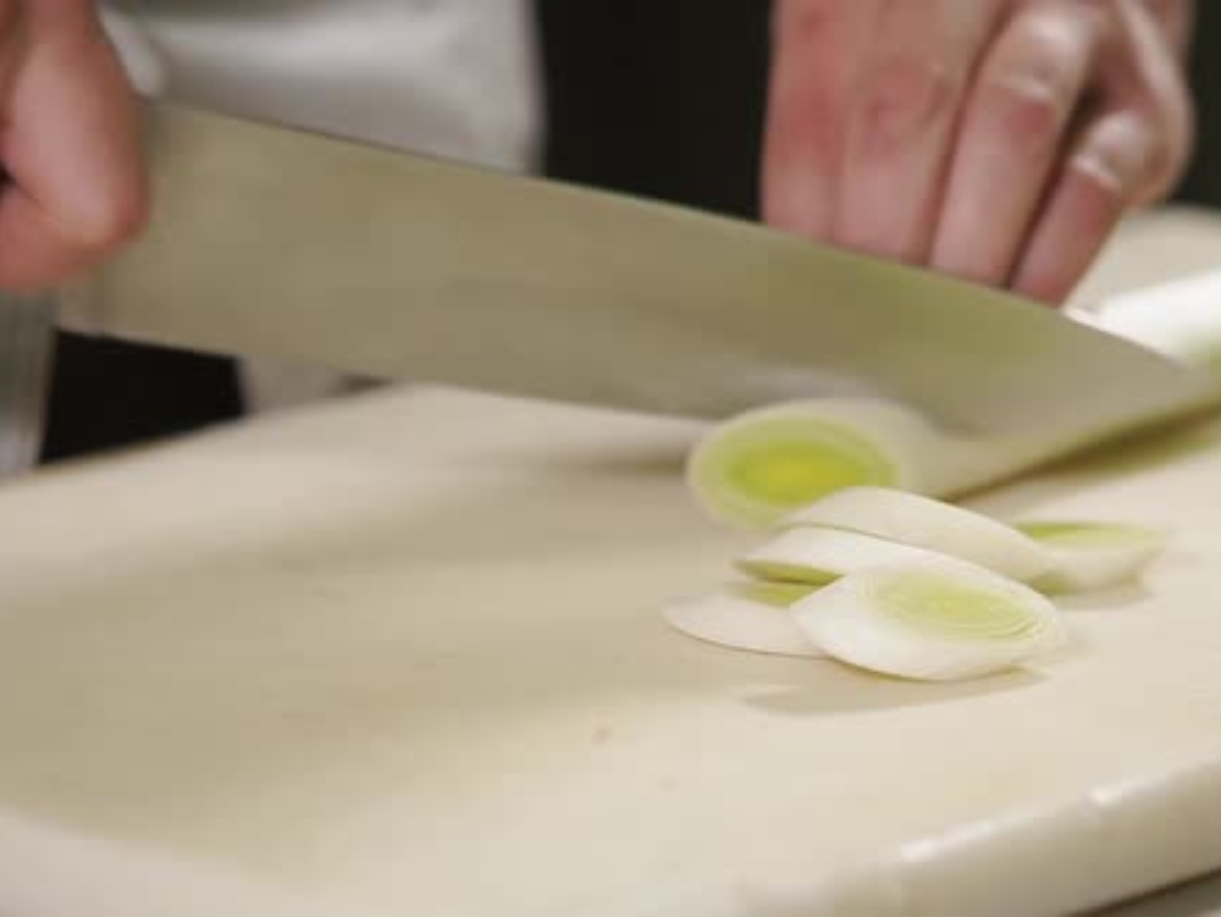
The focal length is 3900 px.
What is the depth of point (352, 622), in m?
0.723
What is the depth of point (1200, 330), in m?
0.844
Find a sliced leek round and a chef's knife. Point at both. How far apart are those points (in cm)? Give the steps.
Sliced leek round: at (926, 528), depth ~ 72.1 cm
Chef's knife: at (567, 294), depth ~ 79.8 cm
Gap in the image plane ~ 8.4 cm
Depth gap = 79.8 - 72.1 = 7.7 cm
Straight-line distance = sqrt(gap in the image plane**2 + depth gap**2) = sqrt(8.4**2 + 7.7**2) = 11.4 cm
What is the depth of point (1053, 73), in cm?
82.8
